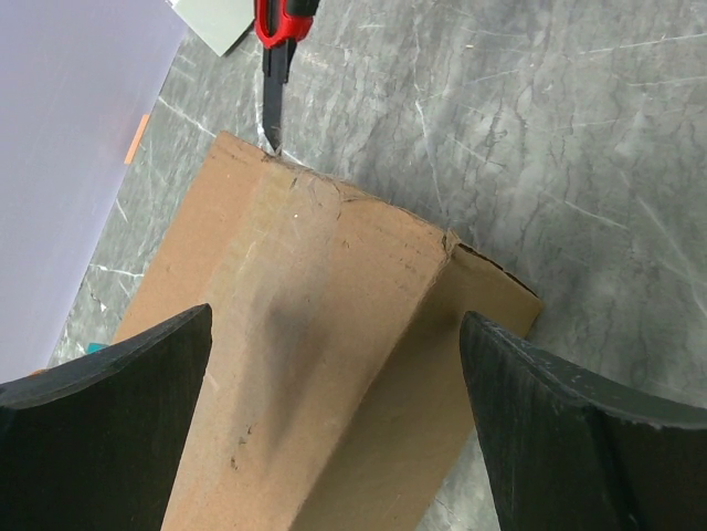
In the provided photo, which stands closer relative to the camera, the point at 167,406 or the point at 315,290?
the point at 167,406

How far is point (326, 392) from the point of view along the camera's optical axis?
5.78 inches

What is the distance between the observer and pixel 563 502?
7.6 centimetres

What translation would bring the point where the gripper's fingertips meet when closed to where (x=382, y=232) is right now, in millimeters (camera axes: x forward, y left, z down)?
(1, -17, -30)

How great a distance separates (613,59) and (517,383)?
206mm

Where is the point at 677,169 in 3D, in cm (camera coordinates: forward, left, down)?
(18.9, -14.4, -4.4)

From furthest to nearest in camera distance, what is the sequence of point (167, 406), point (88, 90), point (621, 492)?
point (88, 90) > point (167, 406) > point (621, 492)

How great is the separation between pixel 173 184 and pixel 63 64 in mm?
228

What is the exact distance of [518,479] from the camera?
0.096 m

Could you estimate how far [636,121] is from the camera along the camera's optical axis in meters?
0.206

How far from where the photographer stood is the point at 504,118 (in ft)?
0.819

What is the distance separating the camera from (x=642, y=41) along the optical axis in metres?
0.214

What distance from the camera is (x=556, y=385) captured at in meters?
0.084

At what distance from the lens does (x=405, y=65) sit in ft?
1.018

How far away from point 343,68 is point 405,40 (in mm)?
60

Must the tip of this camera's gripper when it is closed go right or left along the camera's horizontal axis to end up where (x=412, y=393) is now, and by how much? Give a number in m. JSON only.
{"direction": "right", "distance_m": 0.028}

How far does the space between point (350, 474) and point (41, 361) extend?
614 mm

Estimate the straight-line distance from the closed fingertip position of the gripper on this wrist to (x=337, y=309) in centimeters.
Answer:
0.5

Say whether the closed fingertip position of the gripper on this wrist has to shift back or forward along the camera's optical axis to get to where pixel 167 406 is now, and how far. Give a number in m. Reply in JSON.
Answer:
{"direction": "back", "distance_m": 0.035}

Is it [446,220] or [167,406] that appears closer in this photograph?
[167,406]

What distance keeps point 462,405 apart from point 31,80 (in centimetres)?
60.9

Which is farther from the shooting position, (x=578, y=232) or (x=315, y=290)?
(x=578, y=232)

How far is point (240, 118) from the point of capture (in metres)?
0.433

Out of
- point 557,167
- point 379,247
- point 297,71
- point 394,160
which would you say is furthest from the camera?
point 297,71

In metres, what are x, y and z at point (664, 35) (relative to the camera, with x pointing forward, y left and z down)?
(0.208, -0.152, -0.113)

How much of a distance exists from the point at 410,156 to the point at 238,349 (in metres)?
0.173

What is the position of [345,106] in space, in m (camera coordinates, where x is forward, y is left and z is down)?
(0.339, 0.005, -0.127)
